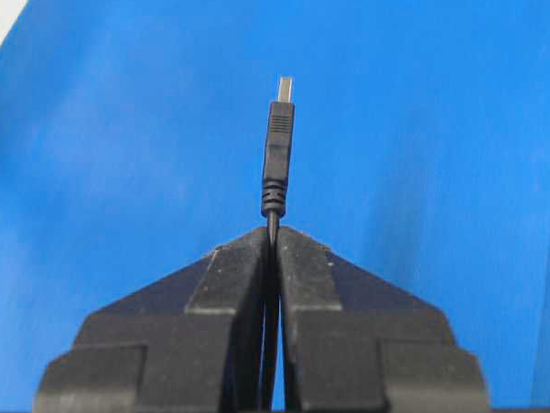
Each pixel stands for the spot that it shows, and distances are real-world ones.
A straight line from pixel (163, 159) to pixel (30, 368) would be 10.0cm long.
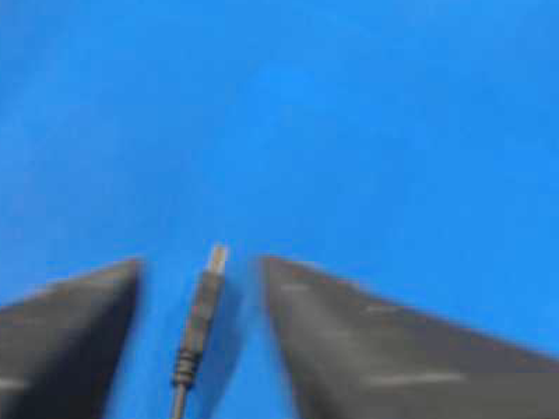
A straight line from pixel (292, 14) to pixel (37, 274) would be 17.2cm long.
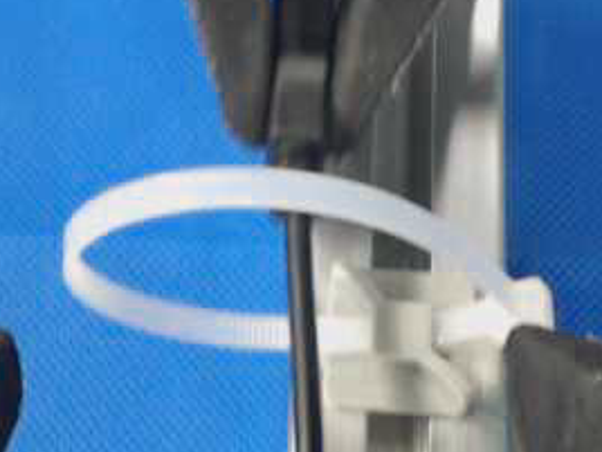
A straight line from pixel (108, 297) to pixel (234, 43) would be 3.7cm long.
